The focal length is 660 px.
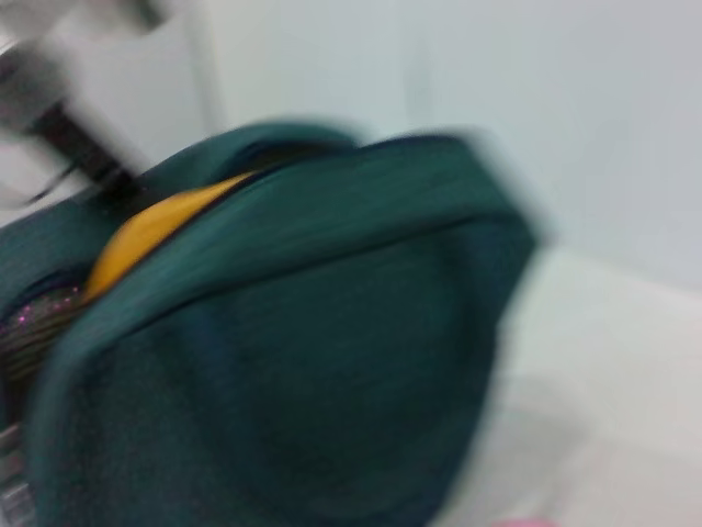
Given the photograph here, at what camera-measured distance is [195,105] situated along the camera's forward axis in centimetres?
142.5

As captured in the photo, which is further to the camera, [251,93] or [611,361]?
[251,93]

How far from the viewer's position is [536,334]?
1.611 ft

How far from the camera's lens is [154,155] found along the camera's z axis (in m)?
1.435

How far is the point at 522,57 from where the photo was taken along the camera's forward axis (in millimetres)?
553

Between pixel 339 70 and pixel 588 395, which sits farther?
pixel 339 70

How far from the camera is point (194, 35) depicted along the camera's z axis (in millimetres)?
1234

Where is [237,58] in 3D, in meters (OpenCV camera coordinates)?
(-0.193, -0.331, 1.067)

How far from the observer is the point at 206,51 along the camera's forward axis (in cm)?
120.4

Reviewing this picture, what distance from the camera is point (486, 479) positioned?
364mm

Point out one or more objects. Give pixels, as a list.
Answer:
- banana (155, 225)

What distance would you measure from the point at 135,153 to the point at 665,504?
51.50 inches

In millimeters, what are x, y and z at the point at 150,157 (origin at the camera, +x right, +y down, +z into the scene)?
(-446, -233, 1435)

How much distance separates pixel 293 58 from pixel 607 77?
1.669 ft

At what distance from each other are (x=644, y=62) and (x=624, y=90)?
25 millimetres

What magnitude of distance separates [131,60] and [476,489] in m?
1.257

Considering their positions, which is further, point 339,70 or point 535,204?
point 339,70

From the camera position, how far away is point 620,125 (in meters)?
0.493
